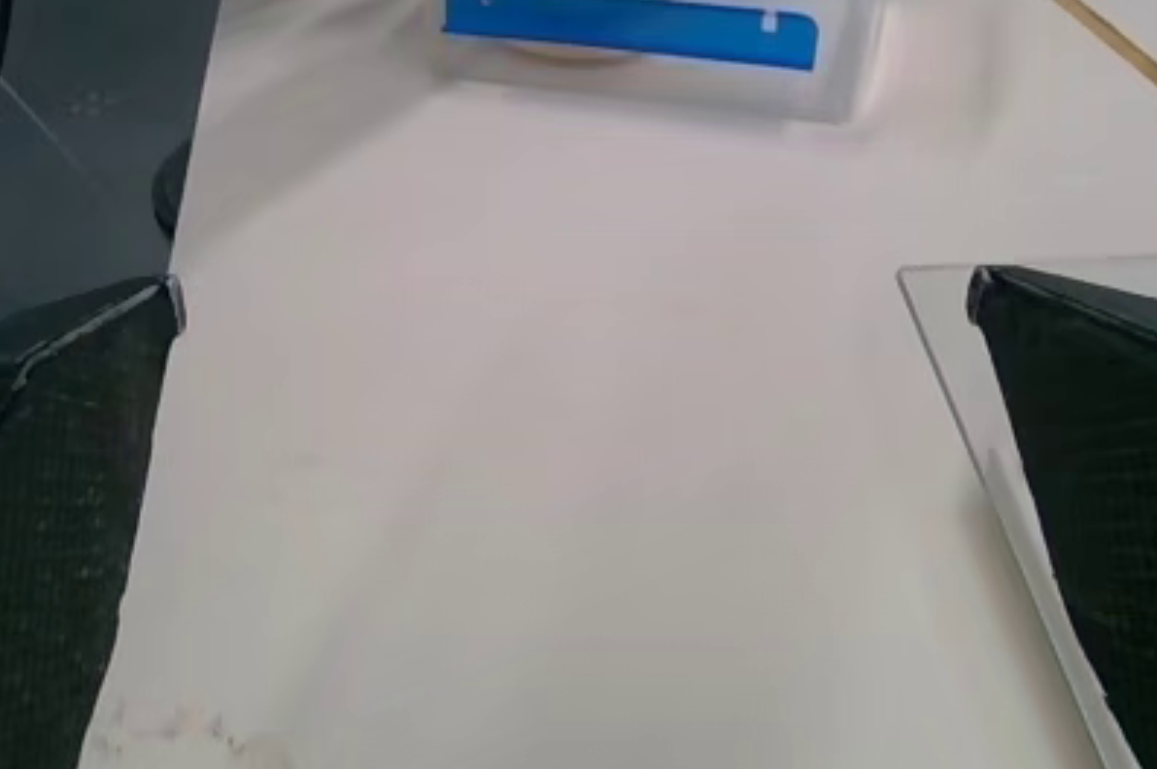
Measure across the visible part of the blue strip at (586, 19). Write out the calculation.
Physical size ≈ 14.2 cm
Edges: (448, 5), (816, 43)
Size in the image = sqrt((816 - 448)^2 + (43 - 5)^2) = 370 px
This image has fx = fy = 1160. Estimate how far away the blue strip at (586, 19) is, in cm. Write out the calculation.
Distance from the camera = focal length * physical size / size in the image = 1160 * 14.2 / 370 = 44.5 cm
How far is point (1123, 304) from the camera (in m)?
0.08
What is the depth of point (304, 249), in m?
0.40
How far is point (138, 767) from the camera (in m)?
0.25
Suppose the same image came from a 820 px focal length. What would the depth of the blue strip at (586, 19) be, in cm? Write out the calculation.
Distance from the camera = focal length * physical size / size in the image = 820 * 14.2 / 370 = 31.5 cm
